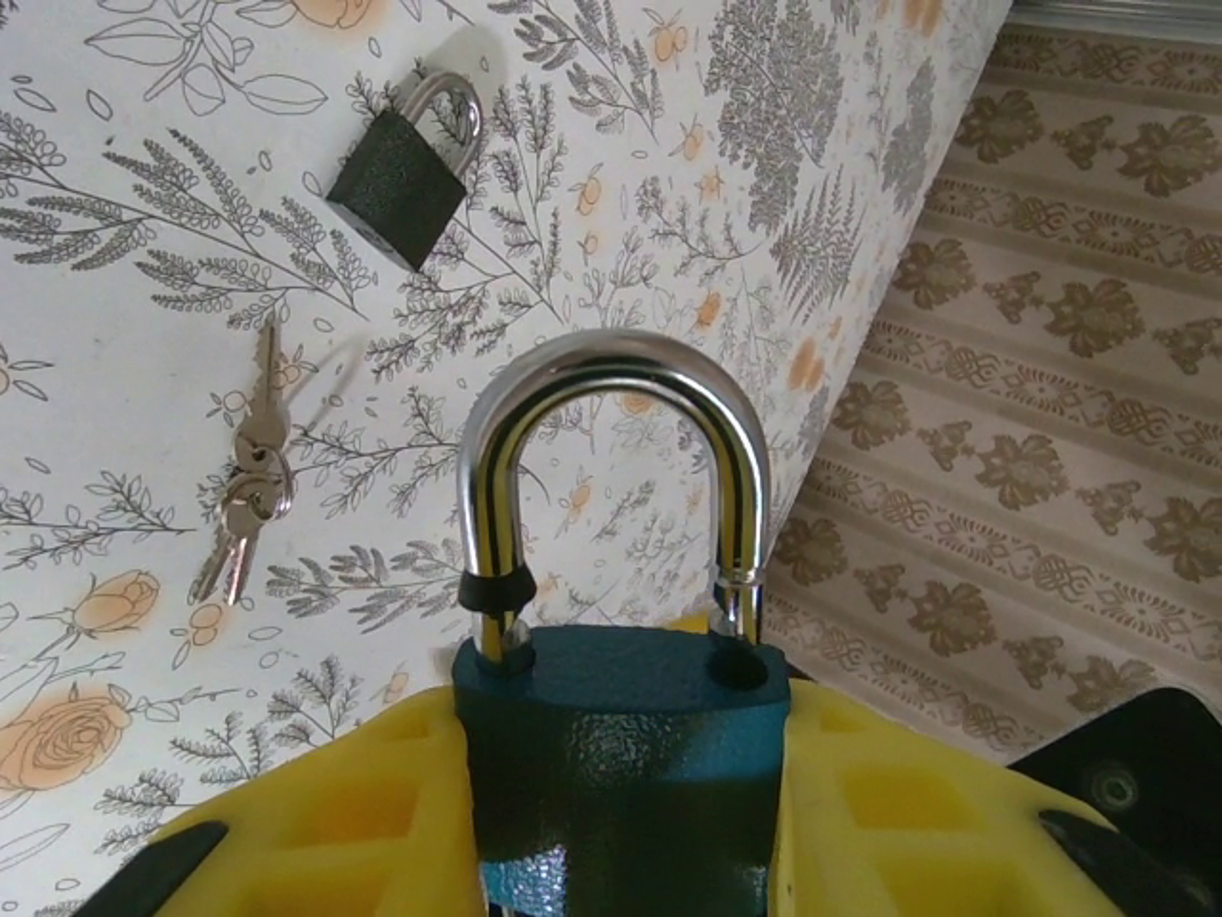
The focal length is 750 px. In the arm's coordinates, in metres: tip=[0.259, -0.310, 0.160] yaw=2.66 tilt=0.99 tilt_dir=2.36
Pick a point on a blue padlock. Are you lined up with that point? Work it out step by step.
Blue padlock: at (625, 746)
Where the gripper would land, going straight down: (75, 383)
Gap right in the image ≈ -0.010 m (measured in the arm's xy plane; from this camera angle, the point appears right of the landing spot)
Gap up in the image ≈ 0.016 m (measured in the arm's xy plane; from this camera angle, the point appears below the landing spot)
Image right, in the arm's axes = (cos(yaw), sin(yaw)) = (cos(2.66), sin(2.66)) = (-0.886, 0.463)
Image up, in the arm's axes = (-sin(yaw), cos(yaw)) = (-0.463, -0.886)
Move = gap right * image right + gap up * image up = -0.010 * (-0.886, 0.463) + 0.016 * (-0.463, -0.886) = (0.001, -0.019) m
Target = tip + move = (0.259, -0.310) + (0.001, -0.019) = (0.260, -0.329) m
Length of the move = sqrt(0.001^2 + (-0.019)^2) = 0.019 m
Lined up (within 0.02 m)? 0.019 < 0.02, so yes
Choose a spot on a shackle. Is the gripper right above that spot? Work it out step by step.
Shackle: at (600, 362)
Where the gripper would land, going straight down: (75, 383)
Gap right in the image ≈ 0.006 m
Gap up in the image ≈ 0.048 m
Image right, in the arm's axes = (cos(yaw), sin(yaw)) = (cos(2.66), sin(2.66)) = (-0.886, 0.463)
Image up, in the arm's axes = (-sin(yaw), cos(yaw)) = (-0.463, -0.886)
Move = gap right * image right + gap up * image up = 0.006 * (-0.886, 0.463) + 0.048 * (-0.463, -0.886) = (-0.028, -0.040) m
Target = tip + move = (0.259, -0.310) + (-0.028, -0.040) = (0.231, -0.350) m
Length of the move = sqrt((-0.028)^2 + (-0.040)^2) = 0.049 m
Lined up (within 0.02 m)? 0.049 >= 0.02, so no
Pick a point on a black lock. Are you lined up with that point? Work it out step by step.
Black lock: at (396, 191)
Where the gripper would land, going straight down: (75, 383)
Gap right in the image ≈ 0.082 m
Gap up in the image ≈ 0.017 m
Image right, in the arm's axes = (cos(yaw), sin(yaw)) = (cos(2.66), sin(2.66)) = (-0.886, 0.463)
Image up, in the arm's axes = (-sin(yaw), cos(yaw)) = (-0.463, -0.886)
Move = gap right * image right + gap up * image up = 0.082 * (-0.886, 0.463) + 0.017 * (-0.463, -0.886) = (-0.081, 0.023) m
Target = tip + move = (0.259, -0.310) + (-0.081, 0.023) = (0.178, -0.287) m
Length of the move = sqrt((-0.081)^2 + 0.023^2) = 0.084 m
Lined up (within 0.02 m)? 0.084 >= 0.02, so no
